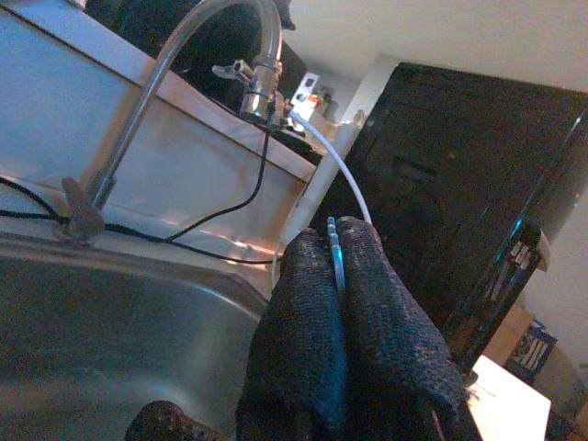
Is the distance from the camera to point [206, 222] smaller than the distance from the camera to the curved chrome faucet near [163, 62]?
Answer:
No
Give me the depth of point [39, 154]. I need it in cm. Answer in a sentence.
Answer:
Looking through the camera, point [39, 154] is about 41.1 centimeters away.
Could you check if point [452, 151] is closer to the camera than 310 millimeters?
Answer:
No
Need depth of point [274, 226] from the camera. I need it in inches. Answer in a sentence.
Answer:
Looking through the camera, point [274, 226] is about 27.7 inches away.
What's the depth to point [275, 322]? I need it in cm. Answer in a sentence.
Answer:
From where the picture was taken, point [275, 322] is about 6.5 centimeters away.
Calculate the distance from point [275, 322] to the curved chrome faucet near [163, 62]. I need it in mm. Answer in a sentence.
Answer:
Between point [275, 322] and the curved chrome faucet near [163, 62], the distance is 407 millimeters.
